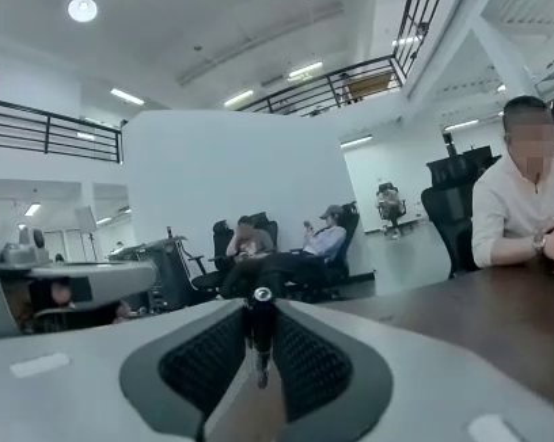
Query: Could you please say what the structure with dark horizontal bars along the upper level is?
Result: A railing
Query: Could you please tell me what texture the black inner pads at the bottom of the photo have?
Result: A fine, bumpy grid
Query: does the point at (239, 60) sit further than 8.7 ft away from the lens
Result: yes
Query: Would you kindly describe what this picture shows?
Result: A gripper is in the foreground of a bright, white-walled indoor space, with several people seated on chairs and a brown table on the right.
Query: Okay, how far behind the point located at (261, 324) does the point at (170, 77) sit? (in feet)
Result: ~16.7 ft
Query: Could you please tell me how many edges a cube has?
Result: Twelve
